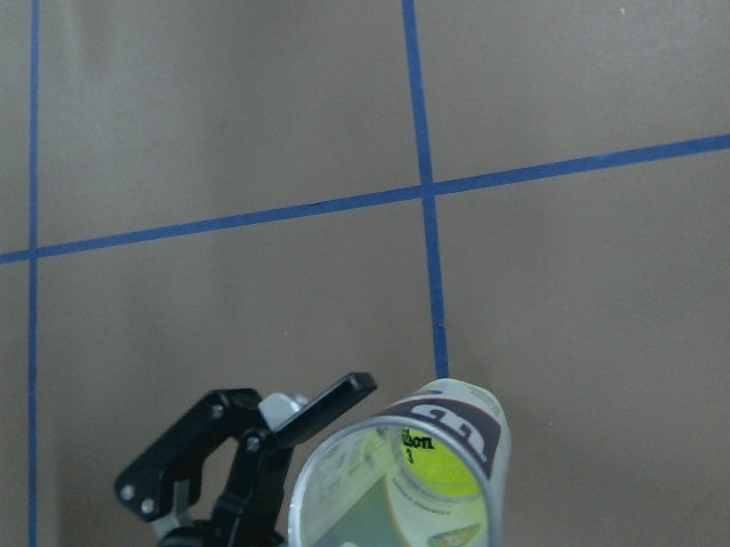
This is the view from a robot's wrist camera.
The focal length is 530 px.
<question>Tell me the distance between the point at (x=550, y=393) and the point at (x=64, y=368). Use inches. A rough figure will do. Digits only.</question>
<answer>16</answer>
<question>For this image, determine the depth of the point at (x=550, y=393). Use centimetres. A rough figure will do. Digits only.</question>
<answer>37</answer>
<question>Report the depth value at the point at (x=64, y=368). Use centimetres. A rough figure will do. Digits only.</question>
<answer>47</answer>
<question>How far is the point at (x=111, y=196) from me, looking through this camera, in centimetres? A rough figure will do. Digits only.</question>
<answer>48</answer>
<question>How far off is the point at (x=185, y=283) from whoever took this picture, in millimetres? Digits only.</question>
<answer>449</answer>
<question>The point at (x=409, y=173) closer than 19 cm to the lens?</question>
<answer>nope</answer>
